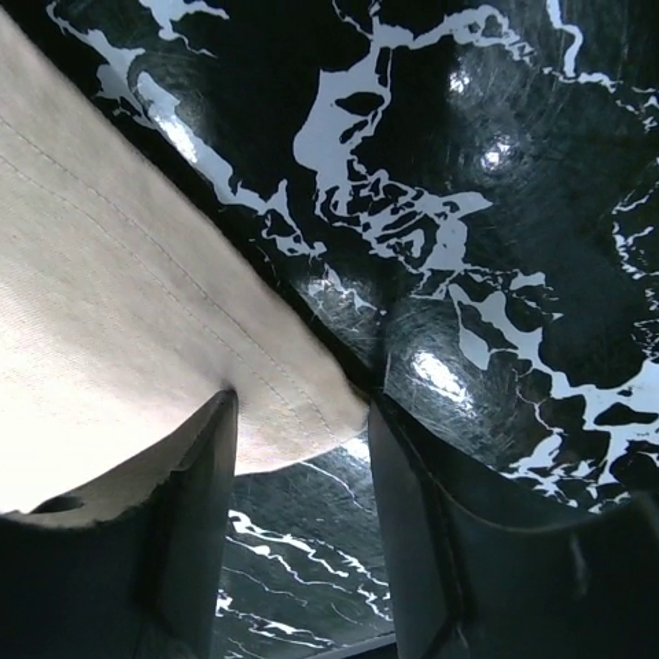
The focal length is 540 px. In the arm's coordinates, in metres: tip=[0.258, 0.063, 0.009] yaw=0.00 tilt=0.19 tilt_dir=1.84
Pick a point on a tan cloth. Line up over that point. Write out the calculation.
Tan cloth: at (59, 309)
Going straight down, the gripper lands at: (301, 405)
Error right in the image ≈ -0.058 m
Error up in the image ≈ 0.034 m
Image right, in the arm's axes = (cos(yaw), sin(yaw)) = (cos(0.00), sin(0.00)) = (1.000, 0.000)
Image up, in the arm's axes = (-sin(yaw), cos(yaw)) = (0.000, 1.000)
Move = error right × image right + error up × image up = -0.058 × (1.000, 0.000) + 0.034 × (0.000, 1.000) = (-0.058, 0.034) m
Target = tip + move = (0.258, 0.063) + (-0.058, 0.034) = (0.200, 0.097) m
Distance to move = √((-0.058)² + 0.034²) = 0.067 m
Lined up to begin with (within 0.02 m)? 0.067 ≥ 0.02, so no
